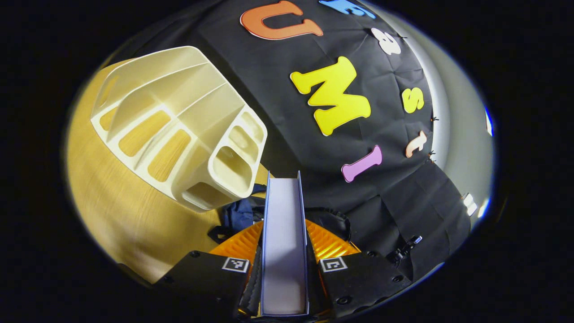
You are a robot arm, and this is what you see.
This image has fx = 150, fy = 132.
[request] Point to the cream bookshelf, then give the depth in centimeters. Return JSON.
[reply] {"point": [179, 125], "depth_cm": 28.9}
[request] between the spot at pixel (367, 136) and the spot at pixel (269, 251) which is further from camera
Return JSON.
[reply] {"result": "spot at pixel (367, 136)"}
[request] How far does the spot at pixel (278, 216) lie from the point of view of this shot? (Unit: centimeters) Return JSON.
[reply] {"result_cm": 12.4}
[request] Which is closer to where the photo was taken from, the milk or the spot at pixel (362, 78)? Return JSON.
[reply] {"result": null}
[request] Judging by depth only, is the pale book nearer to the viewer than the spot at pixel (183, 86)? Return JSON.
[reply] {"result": true}
